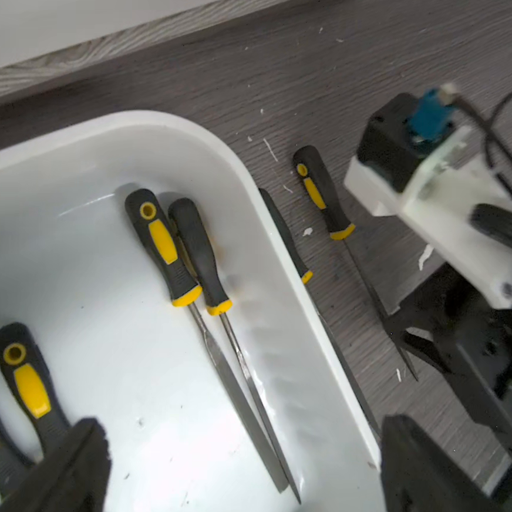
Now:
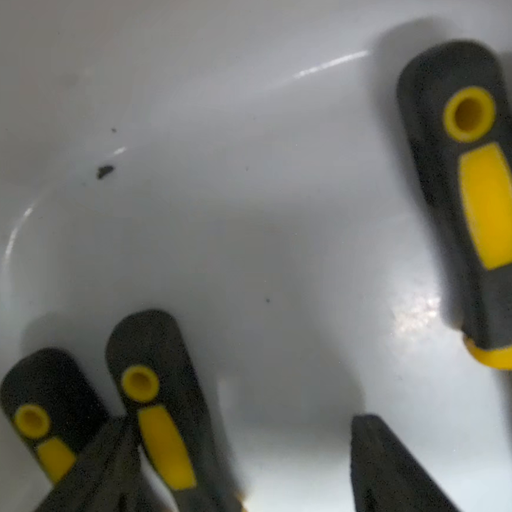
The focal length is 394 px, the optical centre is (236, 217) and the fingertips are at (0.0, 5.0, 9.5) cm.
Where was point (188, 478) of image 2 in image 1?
[46, 405]
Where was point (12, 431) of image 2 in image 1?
out of view
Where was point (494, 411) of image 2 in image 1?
[190, 330]
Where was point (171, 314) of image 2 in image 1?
[24, 323]
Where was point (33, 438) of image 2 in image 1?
out of view
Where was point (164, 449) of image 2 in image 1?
[30, 390]
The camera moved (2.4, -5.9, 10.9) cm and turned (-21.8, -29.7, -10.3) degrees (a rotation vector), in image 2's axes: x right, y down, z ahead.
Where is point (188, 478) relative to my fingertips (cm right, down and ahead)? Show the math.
In image 1: (46, 405)
Lens distortion: small
Without the rotation = (46, 405) rotated by (21.8, 29.7, 10.3) degrees = (258, 218)
Disparity in y = 218 - 478 = -260 px
Pixels from centre = 218 - 217 = 1 px
Depth = (focal length * move down - pixels from centre * move ahead) / disparity = (394 * (-5.9) - 1 * 10.9) / (-260) = (-2324.6 - 10.9) / (-260) = -2335.5 / (-260) = 9.0 cm
Right of the camera ~ -1.1 cm
Down from the camera ~ 5.6 cm
Offset = (right, down, depth) - fingertips = (-1.1, 5.6, 9.0) - (0.0, 5.0, 9.5) = (-1.1, 0.6, -0.5) cm
Is that point where the fingertips would close? yes
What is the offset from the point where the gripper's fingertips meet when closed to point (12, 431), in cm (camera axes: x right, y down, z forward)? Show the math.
In image 1: out of view, so can't triangulate
Depth ~ 9.5 cm
Right of the camera ~ -5.4 cm
Down from the camera ~ 4.8 cm
Offset = (right, down, depth) - fingertips = (-5.4, 4.8, 9.5) - (0.0, 5.0, 9.5) = (-5.4, -0.2, 0.0) cm
Is that point where the fingertips would close? no
